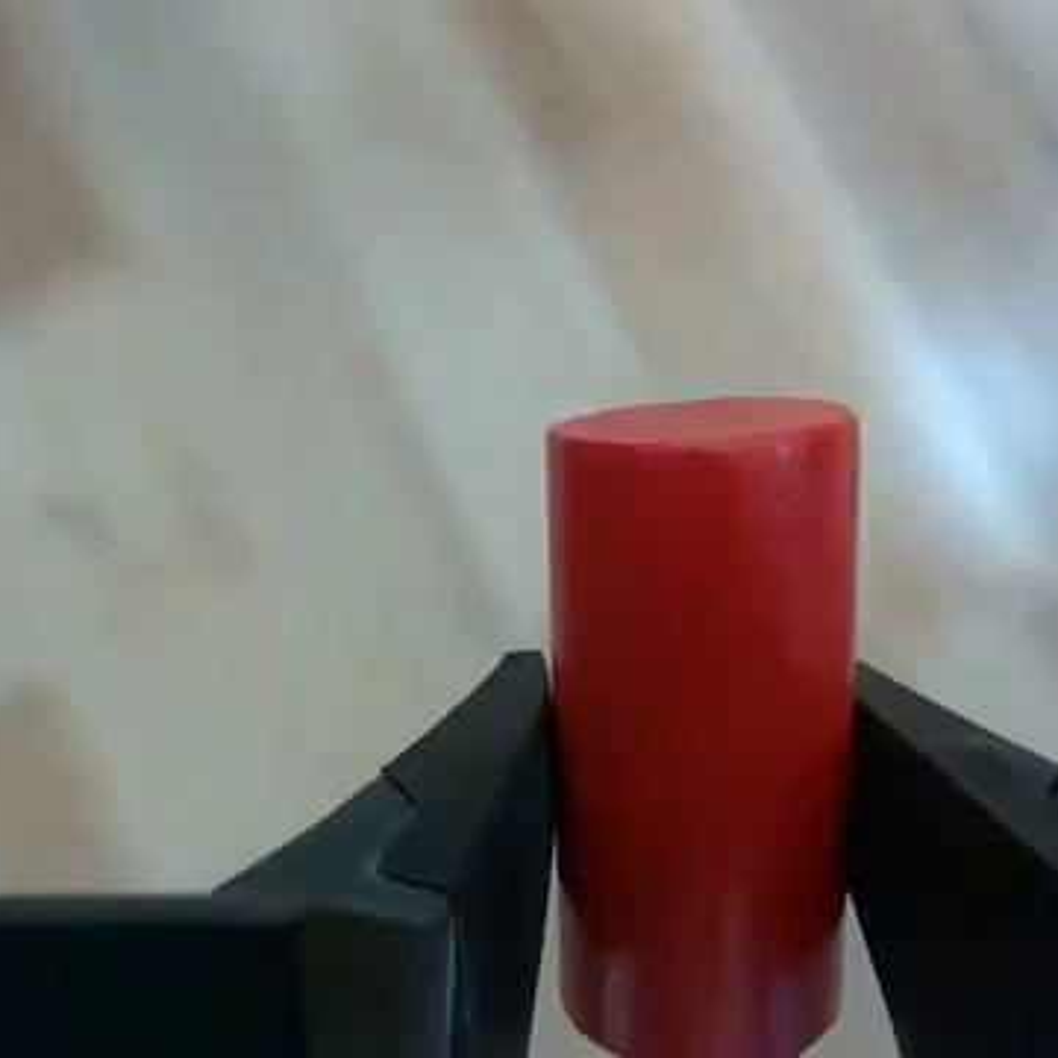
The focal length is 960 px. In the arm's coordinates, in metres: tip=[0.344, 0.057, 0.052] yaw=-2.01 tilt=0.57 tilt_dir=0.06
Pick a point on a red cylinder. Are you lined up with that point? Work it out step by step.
Red cylinder: pixel (697, 733)
Where the gripper would land: (695, 696)
Gap right in the picture ≈ 0.006 m
Gap up in the picture ≈ -0.001 m
Picture right, in the arm's axes = (cos(yaw), sin(yaw)) = (cos(-2.01), sin(-2.01)) = (-0.425, -0.905)
Picture up, in the arm's axes = (-sin(yaw), cos(yaw)) = (0.905, -0.425)
Move = gap right * picture right + gap up * picture up = 0.006 * (-0.425, -0.905) + (-0.001) * (0.905, -0.425) = (-0.003, -0.005) m
Target = tip + move = (0.344, 0.057) + (-0.003, -0.005) = (0.341, 0.052) m
Distance to move = sqrt((-0.003)^2 + (-0.005)^2) = 0.006 m
Lined up (within 0.02 m)? 0.006 < 0.02, so yes
